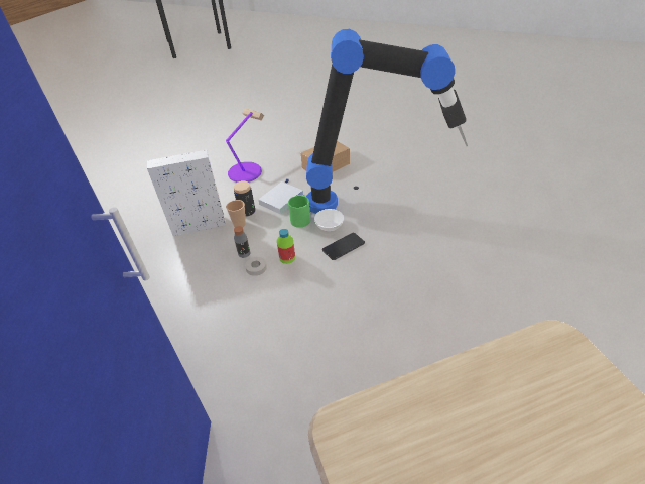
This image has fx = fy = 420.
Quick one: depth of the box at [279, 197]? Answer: 1.64m
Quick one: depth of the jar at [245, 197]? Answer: 1.54m
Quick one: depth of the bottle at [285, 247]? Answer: 1.36m
